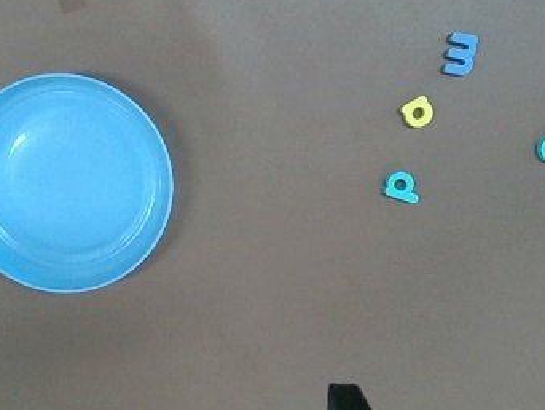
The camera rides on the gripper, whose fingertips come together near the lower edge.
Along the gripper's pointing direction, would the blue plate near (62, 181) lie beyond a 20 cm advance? yes
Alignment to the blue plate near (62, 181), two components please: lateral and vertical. 10.4 cm to the left, 1.2 cm up
